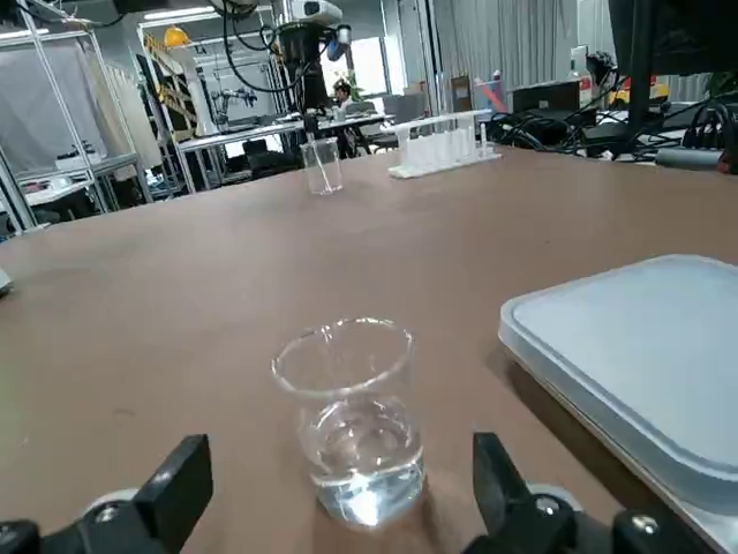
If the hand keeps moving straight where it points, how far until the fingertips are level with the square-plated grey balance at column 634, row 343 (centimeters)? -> I'd say 5.8 centimeters.
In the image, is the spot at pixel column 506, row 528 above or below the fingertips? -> In the image, the spot at pixel column 506, row 528 is below the fingertips.
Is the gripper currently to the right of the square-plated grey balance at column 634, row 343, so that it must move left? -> no
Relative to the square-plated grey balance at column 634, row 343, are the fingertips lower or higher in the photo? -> The fingertips are lower in the photo.
